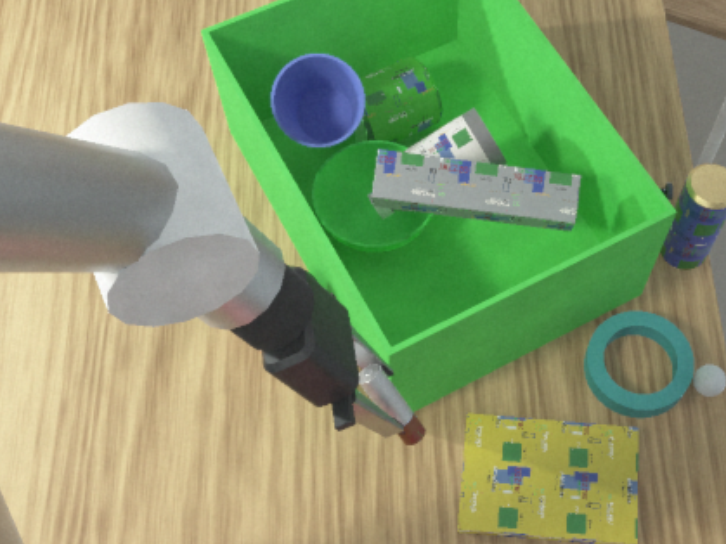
[request] Judge whether the can near column 699, row 215 lies more than 530 mm away from the camera.
[reply] Yep.
[request] which of the jar near column 397, row 103 and the battery near column 390, row 402 does the camera see from farther away
Reply in plain English.
[reply] Seen from the camera, of the jar near column 397, row 103 and the battery near column 390, row 402 the further one is the jar.
[request] Please give distance of the battery near column 390, row 402 from the can near column 699, row 215. Answer in millimeters. Reply in plain English.
[reply] From the battery near column 390, row 402 to the can near column 699, row 215 it is 449 mm.
[request] Compute the depth of the bowl near column 352, row 203 in camera coordinates. Answer in millimeters. Reply in plain English.
[reply] The distance from the camera to the bowl near column 352, row 203 is 1126 mm.
[request] hey which is further back, the surface at column 499, row 518 or the surface at column 395, row 89
Reply in plain English.
[reply] Of the surface at column 499, row 518 and the surface at column 395, row 89, the more remote from the camera is the surface at column 395, row 89.
[request] How far away from the viewer does the surface at column 352, row 510 sit? Answer in millimeters. Reply in plain English.
[reply] In this image, the depth of the surface at column 352, row 510 is roughly 973 mm.
[request] Could you check which is nearer to the camera, the surface at column 7, row 312 or the surface at column 614, row 503? Reply in plain English.
[reply] Between the surface at column 7, row 312 and the surface at column 614, row 503, the lens is nearest to the surface at column 614, row 503.
[request] How far is the surface at column 460, row 276 from me, looking through this camera? Answer in millimeters. Reply in plain English.
[reply] The depth of the surface at column 460, row 276 is 1082 mm.
